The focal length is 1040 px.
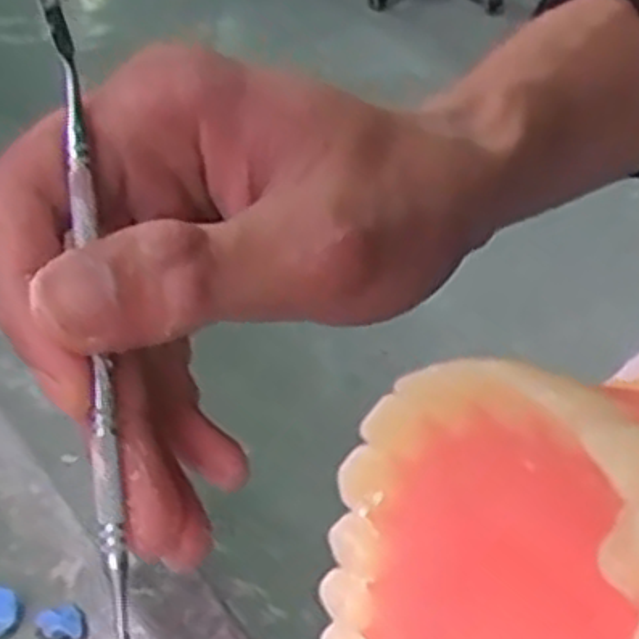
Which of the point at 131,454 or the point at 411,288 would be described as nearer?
the point at 131,454

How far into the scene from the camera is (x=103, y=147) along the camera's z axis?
20.8 centimetres

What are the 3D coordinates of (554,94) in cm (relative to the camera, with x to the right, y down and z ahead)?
(6.2, -6.0, 27.9)

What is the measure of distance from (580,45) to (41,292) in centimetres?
18.5

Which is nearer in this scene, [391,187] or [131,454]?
[131,454]

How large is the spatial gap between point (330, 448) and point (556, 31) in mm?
270

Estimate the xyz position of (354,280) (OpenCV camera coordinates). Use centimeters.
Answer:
(0.7, -0.8, 21.4)

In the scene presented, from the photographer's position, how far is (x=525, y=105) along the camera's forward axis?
0.270 m

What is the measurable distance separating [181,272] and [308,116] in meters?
0.050

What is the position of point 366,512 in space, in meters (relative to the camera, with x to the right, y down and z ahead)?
(0.005, 0.020, 0.106)

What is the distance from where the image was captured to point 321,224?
0.692ft

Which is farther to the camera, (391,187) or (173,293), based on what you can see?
(391,187)

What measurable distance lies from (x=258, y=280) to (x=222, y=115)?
0.039m

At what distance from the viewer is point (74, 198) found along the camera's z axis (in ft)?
0.660

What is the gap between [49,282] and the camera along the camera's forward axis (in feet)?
0.612

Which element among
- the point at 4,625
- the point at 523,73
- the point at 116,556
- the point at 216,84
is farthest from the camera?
the point at 523,73

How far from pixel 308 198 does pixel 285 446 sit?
0.303m

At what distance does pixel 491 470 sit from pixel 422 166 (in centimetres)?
14.8

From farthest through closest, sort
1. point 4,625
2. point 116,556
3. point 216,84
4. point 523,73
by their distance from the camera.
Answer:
point 523,73 → point 4,625 → point 216,84 → point 116,556

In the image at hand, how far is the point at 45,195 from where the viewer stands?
0.202 m

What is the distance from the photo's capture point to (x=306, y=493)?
514 mm

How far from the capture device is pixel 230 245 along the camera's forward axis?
8.00 inches

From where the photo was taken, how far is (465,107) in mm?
266
